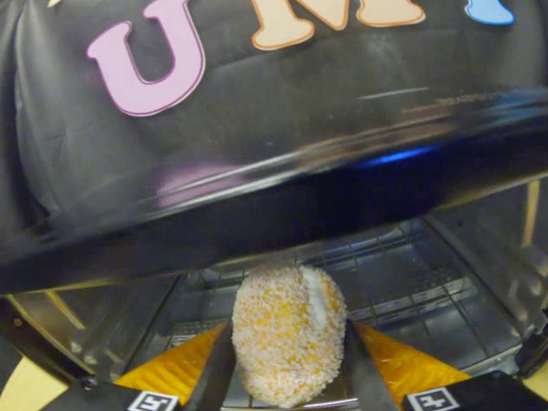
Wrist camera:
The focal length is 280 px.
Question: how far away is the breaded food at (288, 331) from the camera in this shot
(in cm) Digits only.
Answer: 10.6

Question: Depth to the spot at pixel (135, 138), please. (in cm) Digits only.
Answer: 56.3

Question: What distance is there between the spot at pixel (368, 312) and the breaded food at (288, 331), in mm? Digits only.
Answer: 120

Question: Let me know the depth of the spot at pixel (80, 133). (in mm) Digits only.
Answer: 567

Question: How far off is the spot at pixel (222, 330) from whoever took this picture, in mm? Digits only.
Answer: 128

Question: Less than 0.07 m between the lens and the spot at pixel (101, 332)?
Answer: No.

